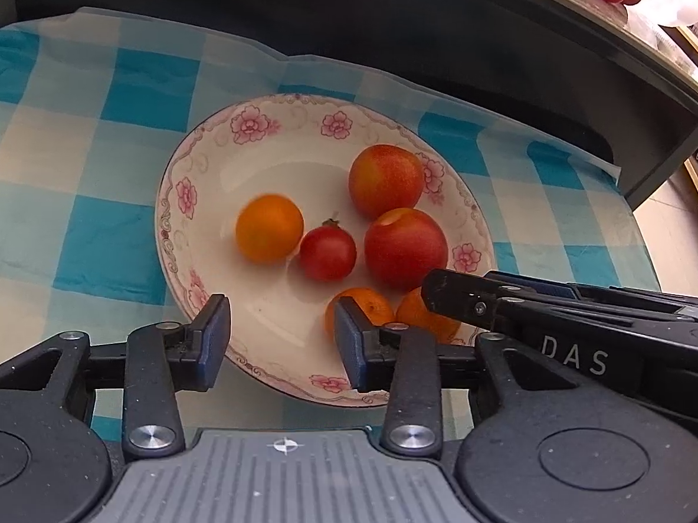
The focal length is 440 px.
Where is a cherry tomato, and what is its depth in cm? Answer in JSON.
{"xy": [327, 252], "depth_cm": 21.3}
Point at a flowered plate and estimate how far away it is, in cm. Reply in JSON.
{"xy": [174, 184], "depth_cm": 20.9}
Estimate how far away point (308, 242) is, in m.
0.216
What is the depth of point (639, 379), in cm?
7.0
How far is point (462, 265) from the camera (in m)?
0.239
